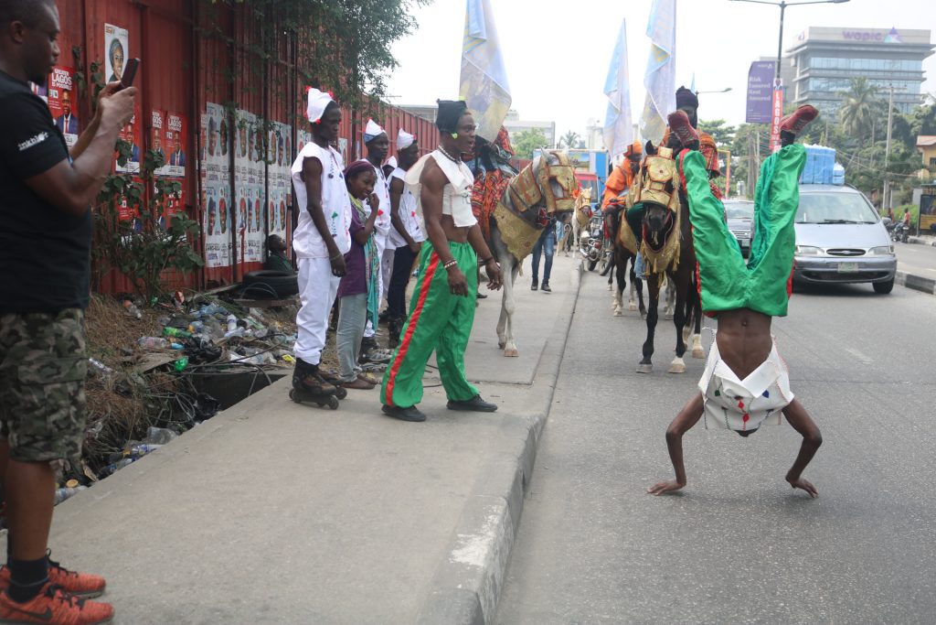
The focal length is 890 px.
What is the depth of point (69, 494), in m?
4.867
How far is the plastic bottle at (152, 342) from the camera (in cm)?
711.7
